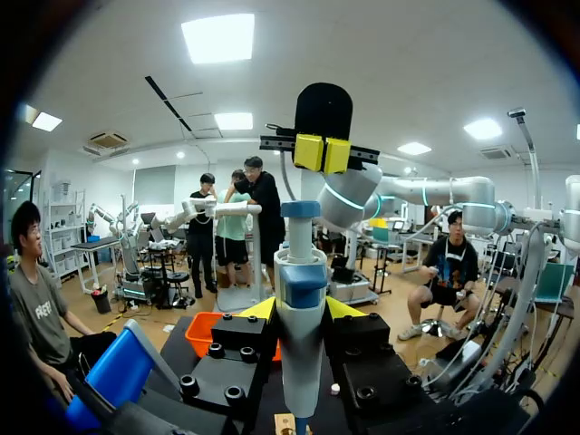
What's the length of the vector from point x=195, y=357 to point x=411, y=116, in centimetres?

Roughly 340.5 centimetres.

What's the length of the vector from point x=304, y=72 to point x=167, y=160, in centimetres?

Roughly 440.3 centimetres.

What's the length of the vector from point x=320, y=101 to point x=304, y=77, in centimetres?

Roughly 208.4 centimetres.

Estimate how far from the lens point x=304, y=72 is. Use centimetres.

Roughly 154.2 centimetres.

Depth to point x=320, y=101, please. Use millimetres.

Roughly 188 millimetres.

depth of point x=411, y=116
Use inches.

Roughly 86.7 inches.

